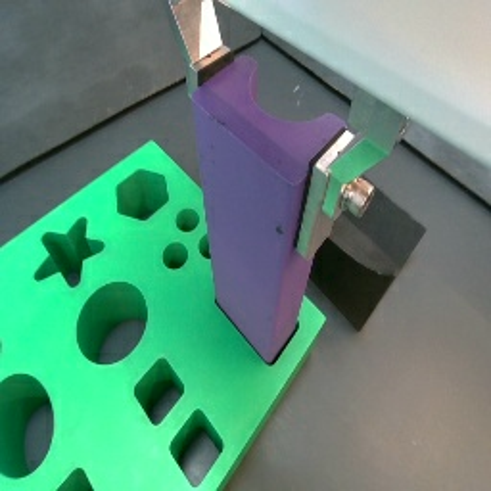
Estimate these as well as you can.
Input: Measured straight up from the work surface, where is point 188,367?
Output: 5 cm
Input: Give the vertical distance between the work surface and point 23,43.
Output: 8 cm
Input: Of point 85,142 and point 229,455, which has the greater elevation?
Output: point 229,455
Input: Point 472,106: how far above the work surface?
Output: 23 cm
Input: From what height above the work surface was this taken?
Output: 26 cm
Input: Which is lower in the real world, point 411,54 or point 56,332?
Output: point 56,332
